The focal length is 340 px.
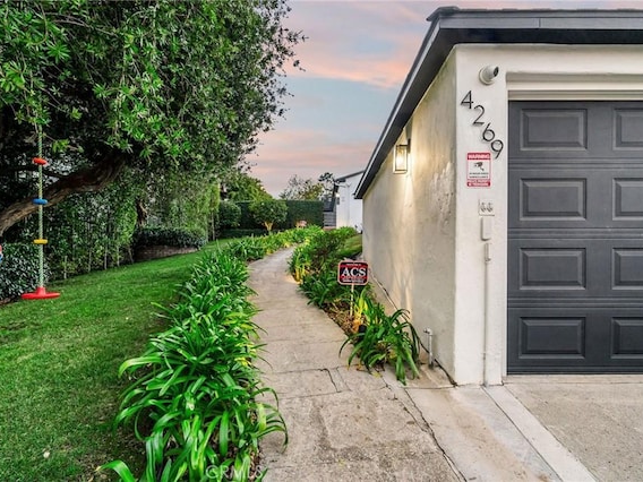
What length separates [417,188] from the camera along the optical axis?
4.22m

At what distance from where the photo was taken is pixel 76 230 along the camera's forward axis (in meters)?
8.89

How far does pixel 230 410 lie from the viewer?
6.97 ft

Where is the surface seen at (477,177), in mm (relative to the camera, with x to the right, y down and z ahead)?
(1313, -540, 2923)

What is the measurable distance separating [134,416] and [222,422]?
2.99 feet

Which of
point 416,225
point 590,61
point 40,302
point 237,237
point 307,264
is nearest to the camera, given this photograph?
point 590,61

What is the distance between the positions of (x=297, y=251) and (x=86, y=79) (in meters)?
5.98

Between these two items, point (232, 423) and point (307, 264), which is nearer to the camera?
point (232, 423)

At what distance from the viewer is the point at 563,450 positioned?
6.90ft

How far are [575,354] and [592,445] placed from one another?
3.74 feet

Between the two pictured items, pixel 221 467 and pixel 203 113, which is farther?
pixel 203 113

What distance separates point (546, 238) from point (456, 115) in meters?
1.35

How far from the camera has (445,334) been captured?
3.12 m

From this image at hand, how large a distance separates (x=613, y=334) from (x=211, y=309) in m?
3.73

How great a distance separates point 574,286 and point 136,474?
3596mm

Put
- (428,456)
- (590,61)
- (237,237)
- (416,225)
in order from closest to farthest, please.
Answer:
(428,456) → (590,61) → (416,225) → (237,237)

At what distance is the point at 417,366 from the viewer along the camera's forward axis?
11.0 ft

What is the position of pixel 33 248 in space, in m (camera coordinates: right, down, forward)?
(-5.50, 0.14, 6.40)

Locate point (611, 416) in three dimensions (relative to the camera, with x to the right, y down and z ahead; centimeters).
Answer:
(204, 124, 245)

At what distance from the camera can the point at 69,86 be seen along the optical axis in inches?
211

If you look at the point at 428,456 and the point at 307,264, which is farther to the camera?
the point at 307,264

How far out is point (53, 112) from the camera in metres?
5.93

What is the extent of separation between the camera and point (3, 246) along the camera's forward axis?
593 centimetres
